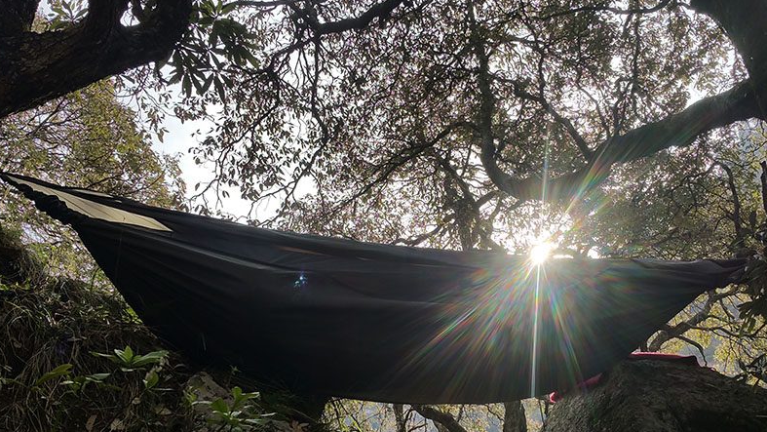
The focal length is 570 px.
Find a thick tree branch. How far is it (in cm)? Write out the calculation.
Location: (621, 145)
Opposite edges: (490, 178), (756, 107)
Span in the image = sqrt((756 - 490)^2 + (178 - 107)^2) = 275 px
Physical span ≈ 147.5 cm
Depth = focal length * physical span / span in the image = 570 * 147.5 / 275 = 305.7 cm
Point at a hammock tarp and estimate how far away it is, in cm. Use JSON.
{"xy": [372, 304], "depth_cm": 182.6}
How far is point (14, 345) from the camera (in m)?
1.687
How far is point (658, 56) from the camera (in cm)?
408.5
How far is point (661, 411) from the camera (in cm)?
187.6
